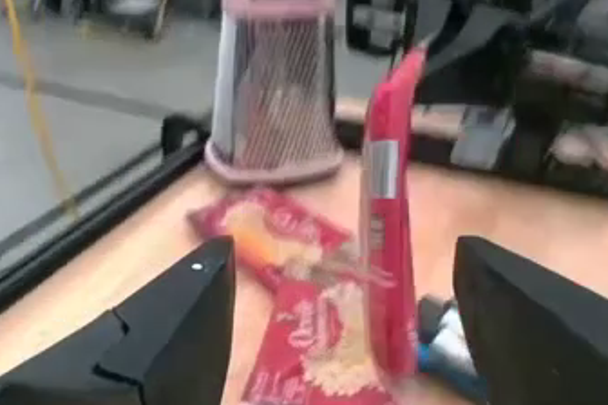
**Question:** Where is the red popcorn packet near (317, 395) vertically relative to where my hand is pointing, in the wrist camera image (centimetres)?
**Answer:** Approximately 21.8 centimeters down.

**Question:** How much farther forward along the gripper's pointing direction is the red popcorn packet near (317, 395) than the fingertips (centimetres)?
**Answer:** Something like 20.3 centimeters.

